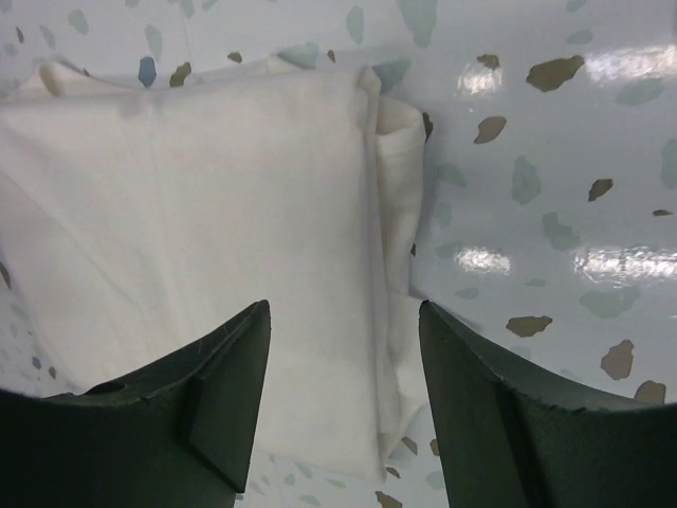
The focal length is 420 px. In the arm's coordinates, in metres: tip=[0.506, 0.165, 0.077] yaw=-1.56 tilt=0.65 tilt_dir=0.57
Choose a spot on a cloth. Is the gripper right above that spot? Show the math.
Cloth: at (161, 211)
Going straight down, the gripper lands at: (380, 270)
Gap right in the picture ≈ -0.117 m
Gap up in the picture ≈ 0.019 m
Picture right, in the arm's axes = (cos(yaw), sin(yaw)) = (cos(-1.56), sin(-1.56)) = (0.011, -1.000)
Picture up, in the arm's axes = (-sin(yaw), cos(yaw)) = (1.000, 0.011)
Move = gap right × picture right + gap up × picture up = -0.117 × (0.011, -1.000) + 0.019 × (1.000, 0.011) = (0.018, 0.117) m
Target = tip + move = (0.506, 0.165) + (0.018, 0.117) = (0.524, 0.282) m
Distance to move = √(0.018² + 0.117²) = 0.118 m
Lined up (within 0.02 m)? 0.118 ≥ 0.02, so no
